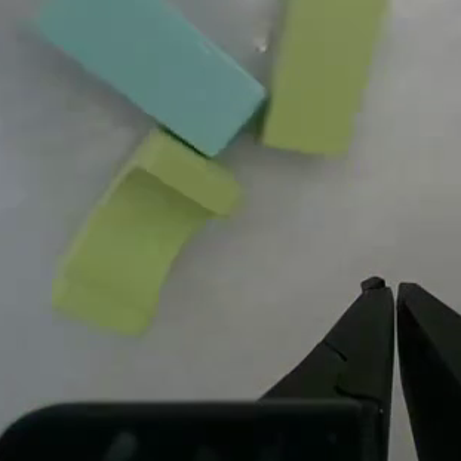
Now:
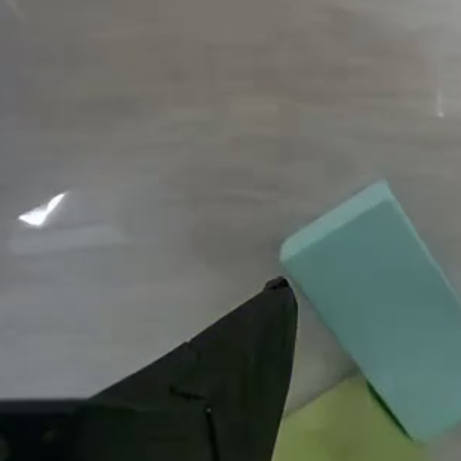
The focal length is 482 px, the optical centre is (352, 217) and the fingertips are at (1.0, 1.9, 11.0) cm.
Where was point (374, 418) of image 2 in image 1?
[179, 153]
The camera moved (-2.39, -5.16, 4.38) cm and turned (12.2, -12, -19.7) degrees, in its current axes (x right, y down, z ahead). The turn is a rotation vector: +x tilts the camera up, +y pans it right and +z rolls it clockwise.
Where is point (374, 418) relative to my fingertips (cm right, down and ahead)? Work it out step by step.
In image 1: (179, 153)
Lens distortion: small
Corrected for the turn = (179, 153) rotated by (-12.2, 12, 19.7) degrees = (299, 220)
Shift in y = 220 - 418 = -198 px
Pixels from centre = 220 - 217 = 3 px
Depth = (focal length × move down - pixels from centre × move ahead) / shift = (482 × (-5.16) - 3 × 4.38) / (-198) = (-2487.12 - 13.14) / (-198) = -2500.26 / (-198) = 12.6 cm
Right of the camera = (x - centre x) × depth / focal length = (374 - 352) × 12.6 / 482 = 0.6 cm
Down from the camera = (y - centre y) × depth / focal length = (418 - 217) × 12.6 / 482 = 5.3 cm
From the fingertips = (right, down, depth) - fingertips = (0.6, 5.3, 12.6) - (1.0, 1.9, 11.0) = (-0.4, 3.4, 1.6) cm
Between the fingers? no
